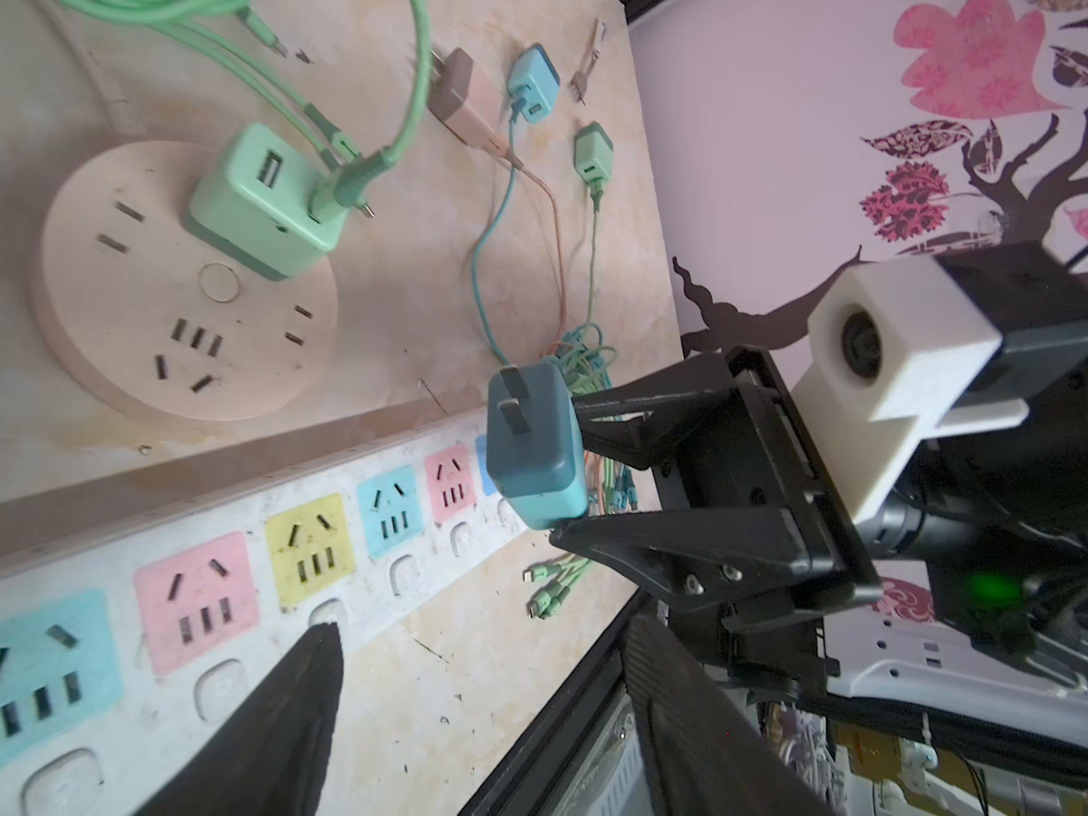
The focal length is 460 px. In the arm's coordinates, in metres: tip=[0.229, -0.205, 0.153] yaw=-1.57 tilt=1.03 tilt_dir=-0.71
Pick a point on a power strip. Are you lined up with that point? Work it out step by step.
Power strip: at (37, 695)
Spot straight below the gripper: (248, 591)
Offset right in the picture ~ -0.054 m
Offset up in the picture ~ -0.019 m
Picture right, in the arm's axes = (cos(yaw), sin(yaw)) = (cos(-1.57), sin(-1.57)) = (0.001, -1.000)
Picture up, in the arm's axes = (-sin(yaw), cos(yaw)) = (1.000, 0.001)
Move = offset right * picture right + offset up * picture up = -0.054 * (0.001, -1.000) + (-0.019) * (1.000, 0.001) = (-0.019, 0.054) m
Target = tip + move = (0.229, -0.205) + (-0.019, 0.054) = (0.210, -0.151) m
Distance to move = sqrt((-0.019)**2 + 0.054**2) = 0.057 m
Lined up (within 0.02 m)? 0.057 >= 0.02, so no
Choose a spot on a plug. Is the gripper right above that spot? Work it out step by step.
Plug: at (245, 213)
Spot straight below the gripper: (248, 591)
Offset right in the picture ~ -0.029 m
Offset up in the picture ~ 0.116 m
Picture right, in the arm's axes = (cos(yaw), sin(yaw)) = (cos(-1.57), sin(-1.57)) = (0.001, -1.000)
Picture up, in the arm's axes = (-sin(yaw), cos(yaw)) = (1.000, 0.001)
Move = offset right * picture right + offset up * picture up = -0.029 * (0.001, -1.000) + 0.116 * (1.000, 0.001) = (0.116, 0.029) m
Target = tip + move = (0.229, -0.205) + (0.116, 0.029) = (0.345, -0.176) m
Distance to move = sqrt(0.116**2 + 0.029**2) = 0.120 m
Lined up (within 0.02 m)? 0.120 >= 0.02, so no
